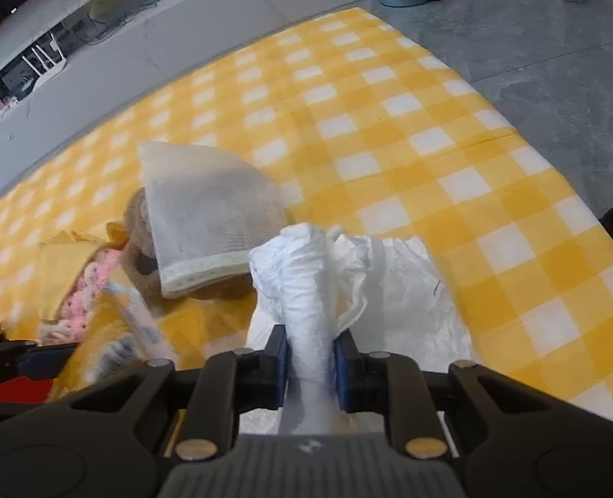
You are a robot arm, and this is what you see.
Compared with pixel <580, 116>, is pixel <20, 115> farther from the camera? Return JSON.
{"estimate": true}
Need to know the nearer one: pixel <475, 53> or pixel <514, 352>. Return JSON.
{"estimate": "pixel <514, 352>"}
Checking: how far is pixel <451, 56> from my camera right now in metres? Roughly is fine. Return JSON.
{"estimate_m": 1.00}
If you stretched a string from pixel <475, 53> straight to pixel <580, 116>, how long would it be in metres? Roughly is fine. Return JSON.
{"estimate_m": 0.40}
